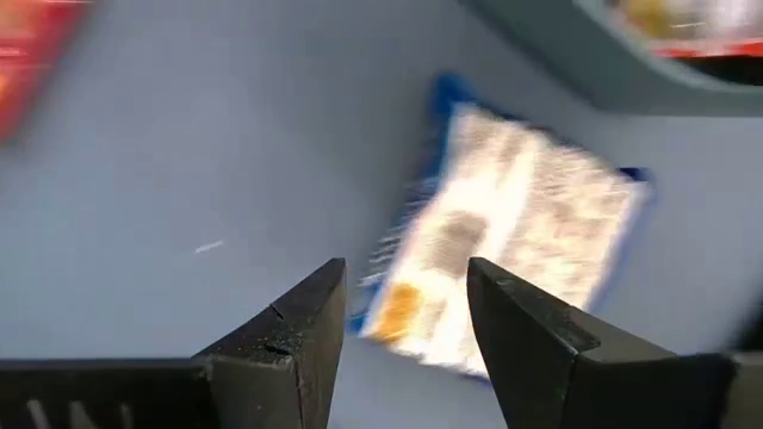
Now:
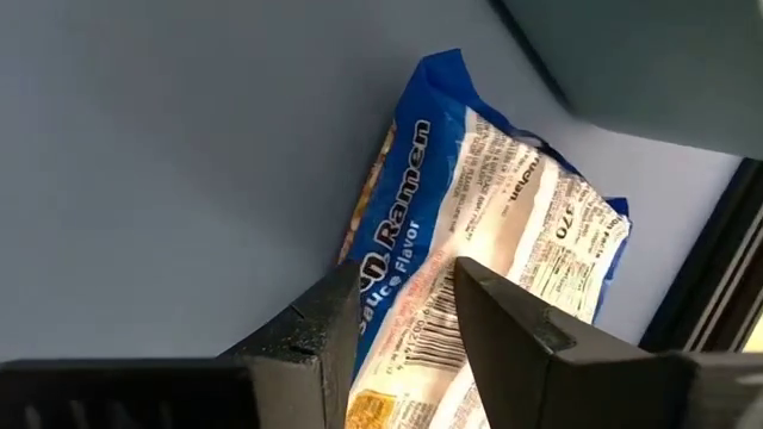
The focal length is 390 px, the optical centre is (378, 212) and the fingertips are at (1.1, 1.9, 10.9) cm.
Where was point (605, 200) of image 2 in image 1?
[619, 170]
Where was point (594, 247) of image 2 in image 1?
[602, 208]
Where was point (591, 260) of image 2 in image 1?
[601, 218]
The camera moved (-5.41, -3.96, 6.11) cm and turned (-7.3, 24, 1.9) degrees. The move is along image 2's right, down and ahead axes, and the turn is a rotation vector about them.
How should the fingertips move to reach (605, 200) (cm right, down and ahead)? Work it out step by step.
Match in image 1: (619, 170)
Lens distortion: small
Without the rotation = (619, 170) rotated by (7.3, -24, -1.9) degrees = (431, 123)
Shift in x = 431 − 605 = -174 px
Pixels from centre = 431 − 378 = 53 px
Depth = (focal length × move right − pixels from centre × move ahead) / shift = (390 × (-5.41) − 53 × 6.11) / (-174) = (-2109.9 − 323.83) / (-174) = -2433.73 / (-174) = 14.0 cm
Right of the camera = (x − centre x) × depth / focal length = (605 − 378) × 14.0 / 390 = 8.1 cm
Down from the camera = (y − centre y) × depth / focal length = (200 − 212) × 14.0 / 390 = -0.4 cm
From the fingertips = (right, down, depth) − fingertips = (8.1, -0.4, 14.0) − (1.1, 1.9, 10.9) = (7.0, -2.3, 3.1) cm
Would closing now pinch that exact spot? no
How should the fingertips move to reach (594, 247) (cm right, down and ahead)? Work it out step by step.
Match in image 1: (602, 208)
Lens distortion: small
Without the rotation = (602, 208) rotated by (7.3, -24, -1.9) degrees = (418, 157)
Shift in x = 418 − 594 = -176 px
Pixels from centre = 418 − 378 = 40 px
Depth = (focal length × move right − pixels from centre × move ahead) / shift = (390 × (-5.41) − 40 × 6.11) / (-176) = (-2109.9 − 244.4) / (-176) = -2354.3 / (-176) = 13.4 cm
Right of the camera = (x − centre x) × depth / focal length = (594 − 378) × 13.4 / 390 = 7.4 cm
Down from the camera = (y − centre y) × depth / focal length = (247 − 212) × 13.4 / 390 = 1.2 cm
From the fingertips = (right, down, depth) − fingertips = (7.4, 1.2, 13.4) − (1.1, 1.9, 10.9) = (6.3, -0.7, 2.5) cm
Would closing now pinch that exact spot? no
